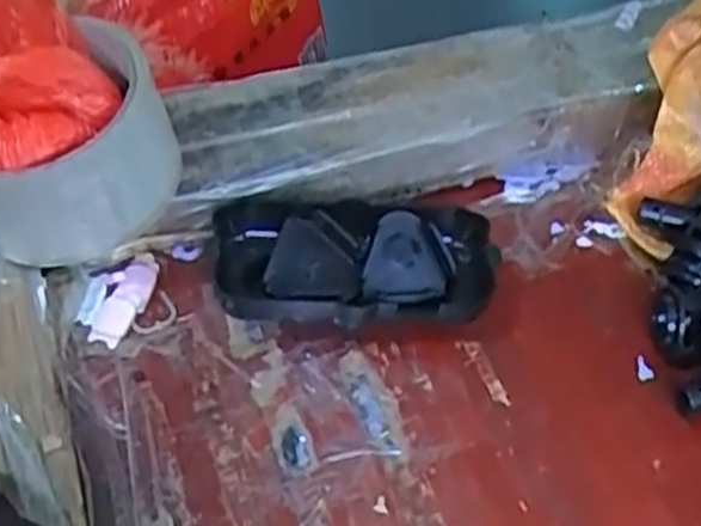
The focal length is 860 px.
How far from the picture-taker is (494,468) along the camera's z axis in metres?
0.31

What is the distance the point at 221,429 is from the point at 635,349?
6.52 inches

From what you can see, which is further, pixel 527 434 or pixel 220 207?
pixel 220 207

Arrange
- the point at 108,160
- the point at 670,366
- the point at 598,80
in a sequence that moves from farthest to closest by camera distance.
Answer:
the point at 598,80 → the point at 670,366 → the point at 108,160

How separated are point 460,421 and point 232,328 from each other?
9.6 centimetres

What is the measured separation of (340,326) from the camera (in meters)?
0.33

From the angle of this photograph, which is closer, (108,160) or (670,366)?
(108,160)

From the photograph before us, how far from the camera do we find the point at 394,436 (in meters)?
0.32

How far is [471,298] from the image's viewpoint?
1.097ft

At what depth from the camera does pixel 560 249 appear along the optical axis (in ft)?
1.25

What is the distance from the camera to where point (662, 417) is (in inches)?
12.86

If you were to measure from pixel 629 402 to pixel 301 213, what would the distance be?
0.489 feet

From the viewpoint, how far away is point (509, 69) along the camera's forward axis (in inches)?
15.84

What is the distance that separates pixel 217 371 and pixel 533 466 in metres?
0.12

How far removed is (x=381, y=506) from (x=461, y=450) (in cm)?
3.8

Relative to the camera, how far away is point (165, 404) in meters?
0.32

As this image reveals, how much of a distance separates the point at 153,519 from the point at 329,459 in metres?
0.06

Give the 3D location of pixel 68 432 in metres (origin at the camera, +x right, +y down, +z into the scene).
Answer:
(-0.097, 0.058, 0.297)

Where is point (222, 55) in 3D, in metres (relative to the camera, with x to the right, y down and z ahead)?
(-0.104, -0.168, 0.701)

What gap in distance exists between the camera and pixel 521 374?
1.108 feet

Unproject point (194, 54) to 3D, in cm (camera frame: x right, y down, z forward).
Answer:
(-12.2, -16.2, 67.4)

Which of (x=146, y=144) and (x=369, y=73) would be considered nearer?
(x=146, y=144)

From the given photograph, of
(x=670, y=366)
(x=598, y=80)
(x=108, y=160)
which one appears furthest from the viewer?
(x=598, y=80)
